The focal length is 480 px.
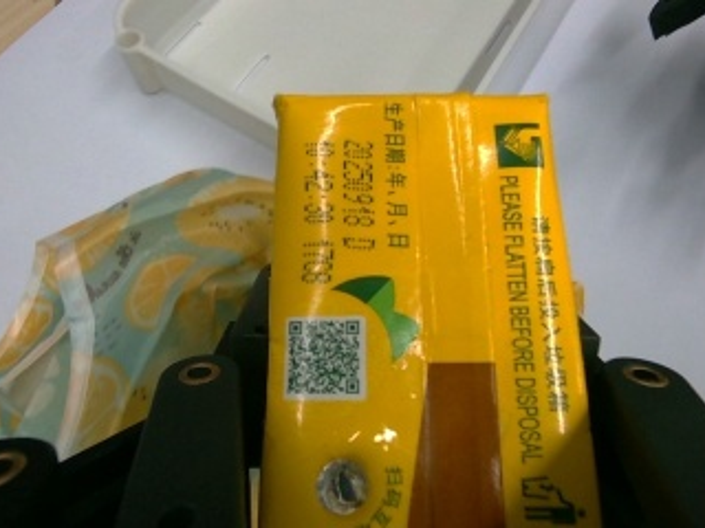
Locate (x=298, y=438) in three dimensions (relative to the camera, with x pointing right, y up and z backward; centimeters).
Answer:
(-0.8, -2.5, -6.9)

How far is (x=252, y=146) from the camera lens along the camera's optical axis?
287 millimetres

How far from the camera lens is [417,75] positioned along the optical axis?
0.31 meters

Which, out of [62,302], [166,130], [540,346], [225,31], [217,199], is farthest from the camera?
[225,31]

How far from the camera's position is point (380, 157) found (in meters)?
0.08

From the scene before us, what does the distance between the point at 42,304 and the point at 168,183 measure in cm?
9.5

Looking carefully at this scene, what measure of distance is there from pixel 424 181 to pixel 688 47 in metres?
0.35

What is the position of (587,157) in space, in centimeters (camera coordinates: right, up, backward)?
(14.2, 6.5, -28.9)

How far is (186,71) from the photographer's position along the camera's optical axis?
0.26 meters

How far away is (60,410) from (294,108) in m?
0.14

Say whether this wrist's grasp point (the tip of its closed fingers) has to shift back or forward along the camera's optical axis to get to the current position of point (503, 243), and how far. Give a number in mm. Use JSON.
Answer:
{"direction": "back", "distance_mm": 37}

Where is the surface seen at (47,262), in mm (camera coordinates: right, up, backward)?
(-137, 0, -213)

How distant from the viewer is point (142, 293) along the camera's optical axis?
15.7 centimetres

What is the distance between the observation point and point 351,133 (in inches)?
3.17

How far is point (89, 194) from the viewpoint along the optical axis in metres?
0.27

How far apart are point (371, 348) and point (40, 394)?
0.538 ft

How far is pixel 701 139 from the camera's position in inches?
11.64

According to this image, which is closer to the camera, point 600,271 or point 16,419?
point 16,419

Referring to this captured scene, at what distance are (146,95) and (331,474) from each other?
29.6 centimetres

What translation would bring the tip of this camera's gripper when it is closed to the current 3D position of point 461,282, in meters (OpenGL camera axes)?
(0.008, 0.005, 0.039)

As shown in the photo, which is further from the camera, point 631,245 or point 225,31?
point 225,31

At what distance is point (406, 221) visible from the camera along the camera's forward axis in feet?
0.25

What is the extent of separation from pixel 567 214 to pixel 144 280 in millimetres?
228

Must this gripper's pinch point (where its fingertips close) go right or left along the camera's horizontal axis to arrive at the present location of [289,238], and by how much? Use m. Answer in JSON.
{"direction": "left", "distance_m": 0.019}

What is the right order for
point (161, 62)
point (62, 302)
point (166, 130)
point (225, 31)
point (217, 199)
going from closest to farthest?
point (62, 302), point (217, 199), point (161, 62), point (166, 130), point (225, 31)

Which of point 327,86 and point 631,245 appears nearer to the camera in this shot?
point 631,245

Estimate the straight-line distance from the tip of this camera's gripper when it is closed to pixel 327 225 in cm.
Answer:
4.1
